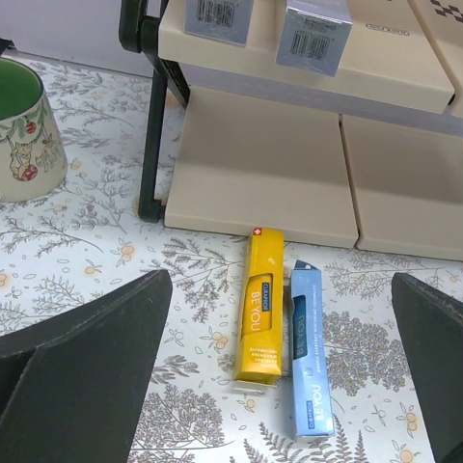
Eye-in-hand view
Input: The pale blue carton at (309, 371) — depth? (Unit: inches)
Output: about 13.4 in
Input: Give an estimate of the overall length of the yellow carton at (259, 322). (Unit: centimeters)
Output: about 16.1 cm
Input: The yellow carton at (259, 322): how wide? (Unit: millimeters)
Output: about 42 mm
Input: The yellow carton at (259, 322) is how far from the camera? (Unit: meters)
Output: about 0.369 m
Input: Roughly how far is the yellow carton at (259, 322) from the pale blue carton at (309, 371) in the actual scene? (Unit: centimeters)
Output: about 6.6 cm
